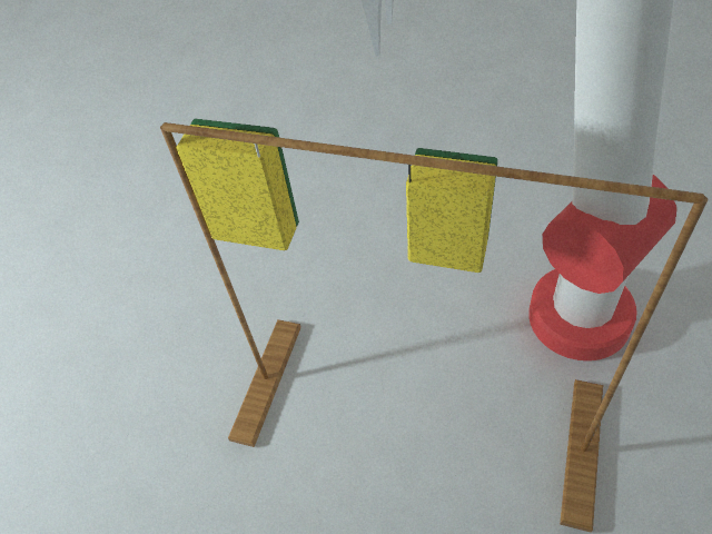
Query: I want the one farther from the camera, the sponge near 240,186 or the surface at 563,269.
Result: Of the two, the sponge near 240,186 and the surface at 563,269, the farther is the surface at 563,269.
Query: What's the depth to the surface at 46,502?
Result: The photo places the surface at 46,502 at a depth of 71.3 cm.
Query: Distance, the sponge near 240,186 to the surface at 701,236?
Result: The sponge near 240,186 and the surface at 701,236 are 64.2 cm apart.
Query: Distance from the surface at 46,502 to the surface at 379,402?
Result: As the crow flies, the surface at 379,402 to the surface at 46,502 is 37.7 cm.
Query: Okay, the surface at 379,402 versus the surface at 260,208: which one's closer to the camera?
Result: Between the surface at 379,402 and the surface at 260,208, the one more in the foreground is the surface at 260,208.
Query: Which one is farther, camera-wise: the surface at 605,161 or the surface at 543,292?
Result: When the surface at 605,161 and the surface at 543,292 are compared by camera distance, the farther is the surface at 543,292.
Query: What's the depth to the surface at 701,236?
Result: The camera is separated from the surface at 701,236 by 85.5 cm.
